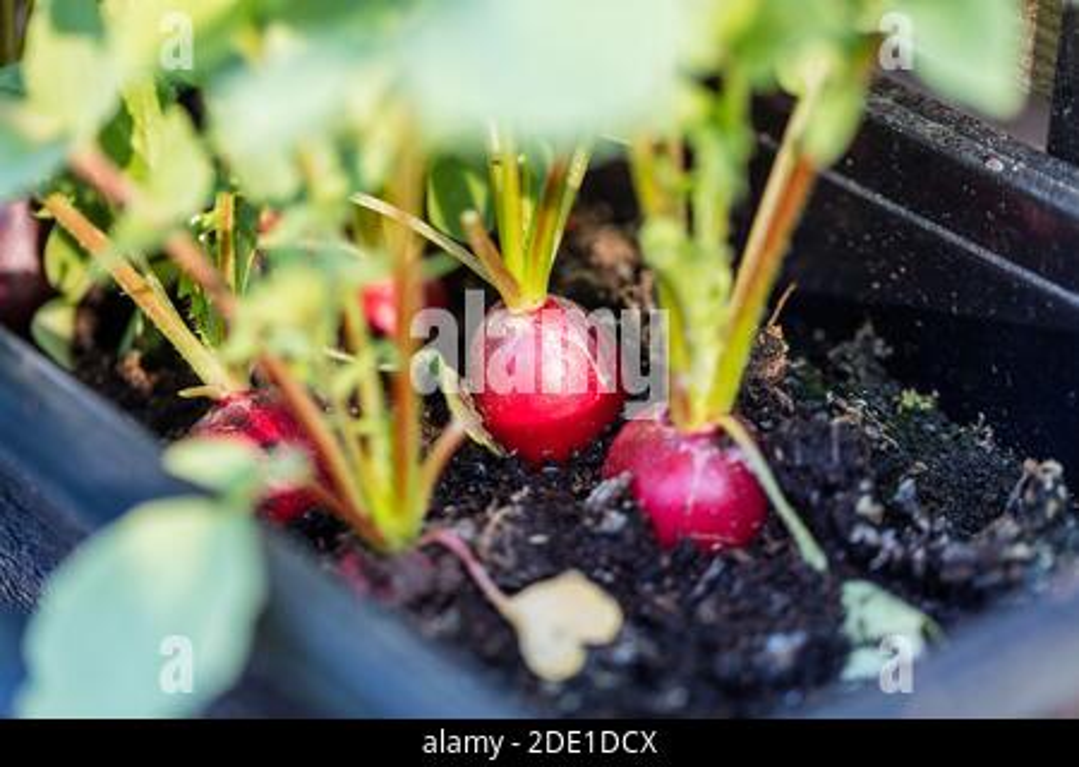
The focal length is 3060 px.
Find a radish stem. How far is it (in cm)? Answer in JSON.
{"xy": [145, 298], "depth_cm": 54.1}
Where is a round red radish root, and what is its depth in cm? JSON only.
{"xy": [545, 379], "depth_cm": 54.3}
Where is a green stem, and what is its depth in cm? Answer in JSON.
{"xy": [766, 255], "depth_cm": 47.6}
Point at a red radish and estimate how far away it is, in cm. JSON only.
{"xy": [689, 482], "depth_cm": 50.1}
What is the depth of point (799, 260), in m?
0.62
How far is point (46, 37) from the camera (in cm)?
45.7
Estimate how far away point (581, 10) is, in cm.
39.7
